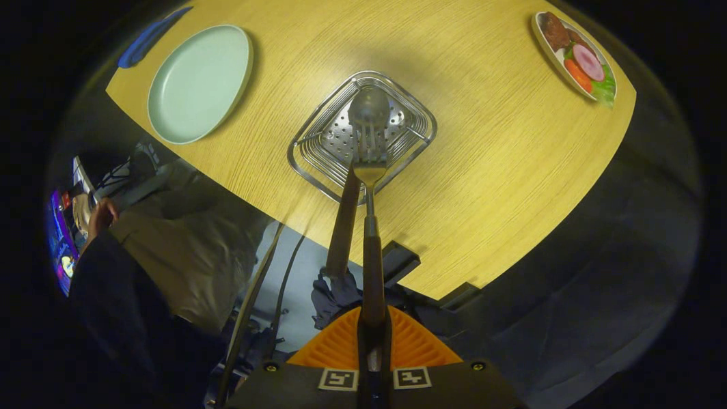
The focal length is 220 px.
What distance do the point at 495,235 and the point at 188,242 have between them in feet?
1.694

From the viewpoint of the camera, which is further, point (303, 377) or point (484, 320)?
point (484, 320)

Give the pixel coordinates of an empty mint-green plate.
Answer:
[200,82]

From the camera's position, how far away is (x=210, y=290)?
12.02 inches

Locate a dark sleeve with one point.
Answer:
(111, 288)

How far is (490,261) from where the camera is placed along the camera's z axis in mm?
325

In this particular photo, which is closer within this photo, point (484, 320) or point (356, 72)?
point (356, 72)

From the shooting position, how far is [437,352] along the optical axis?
7.6 cm

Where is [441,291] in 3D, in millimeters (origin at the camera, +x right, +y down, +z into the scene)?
(144, 184, 366)

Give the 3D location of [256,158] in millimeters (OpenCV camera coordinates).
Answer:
(-138, -70, 263)

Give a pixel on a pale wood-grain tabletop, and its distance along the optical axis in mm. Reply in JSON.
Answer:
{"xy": [480, 171], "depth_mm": 251}

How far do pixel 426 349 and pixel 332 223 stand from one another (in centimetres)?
23.6

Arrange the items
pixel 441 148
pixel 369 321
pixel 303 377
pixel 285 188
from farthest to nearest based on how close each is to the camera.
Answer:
pixel 285 188
pixel 441 148
pixel 369 321
pixel 303 377

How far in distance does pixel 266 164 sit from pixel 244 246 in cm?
27.7

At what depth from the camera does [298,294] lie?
4.598 feet

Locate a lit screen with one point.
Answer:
[60,240]

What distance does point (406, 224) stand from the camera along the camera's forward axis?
297mm

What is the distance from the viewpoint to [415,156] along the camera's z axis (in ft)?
0.813

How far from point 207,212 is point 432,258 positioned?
1.475 ft

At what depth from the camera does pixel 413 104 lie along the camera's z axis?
0.723ft

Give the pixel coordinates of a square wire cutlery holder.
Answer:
[317,141]

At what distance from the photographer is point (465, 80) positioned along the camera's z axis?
0.198m
